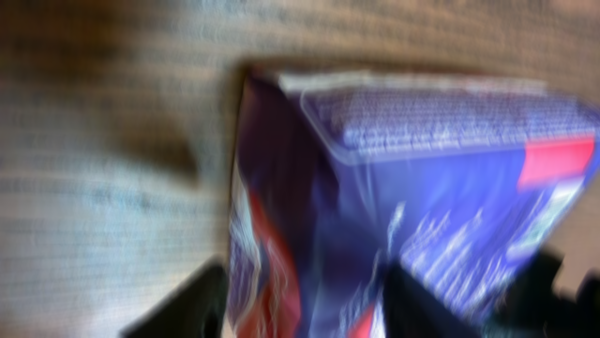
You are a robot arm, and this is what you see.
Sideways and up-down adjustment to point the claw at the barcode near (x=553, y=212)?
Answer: right: 92 millimeters / up: 11 millimeters
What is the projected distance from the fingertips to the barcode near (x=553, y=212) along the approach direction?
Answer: 20 millimeters
